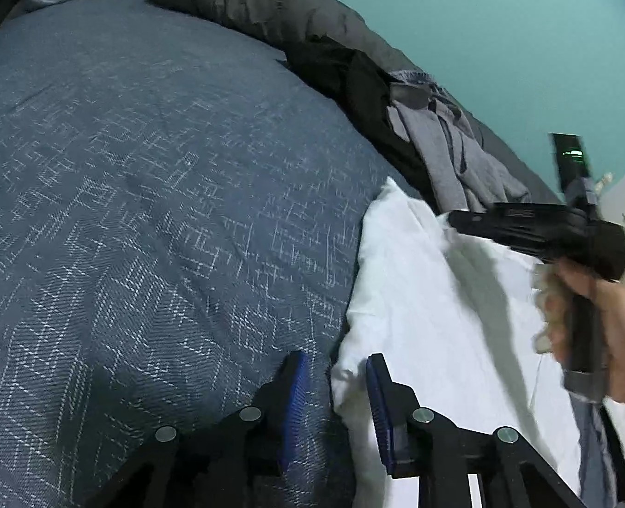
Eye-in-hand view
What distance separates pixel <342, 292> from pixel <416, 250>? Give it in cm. 8.9
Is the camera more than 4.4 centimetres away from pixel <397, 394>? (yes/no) yes
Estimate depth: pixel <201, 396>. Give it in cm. 9.1
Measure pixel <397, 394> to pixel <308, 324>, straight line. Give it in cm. 6.1
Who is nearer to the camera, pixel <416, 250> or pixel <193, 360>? pixel <193, 360>
